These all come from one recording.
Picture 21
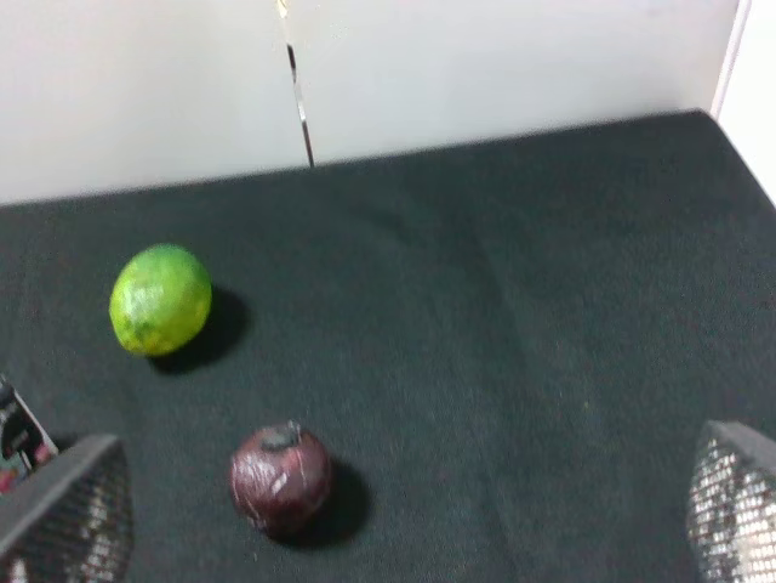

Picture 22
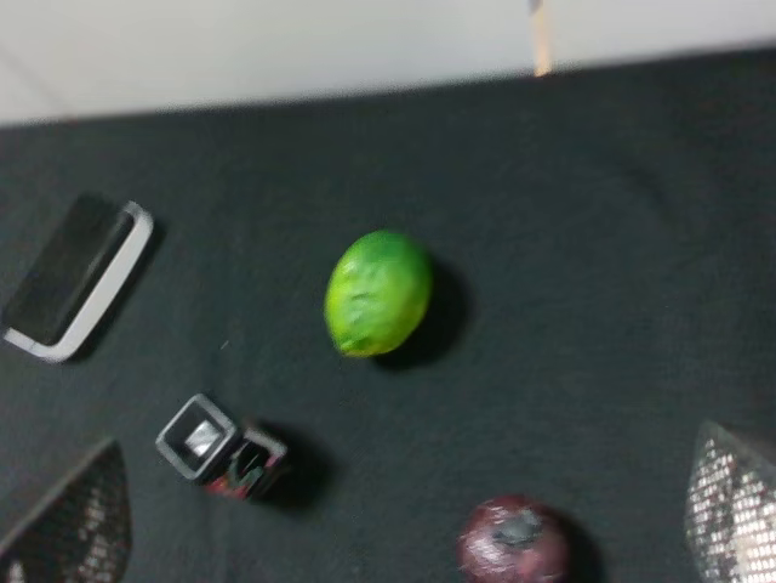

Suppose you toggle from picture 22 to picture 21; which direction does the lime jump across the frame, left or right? left
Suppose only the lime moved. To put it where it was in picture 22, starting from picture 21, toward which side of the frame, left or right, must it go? right
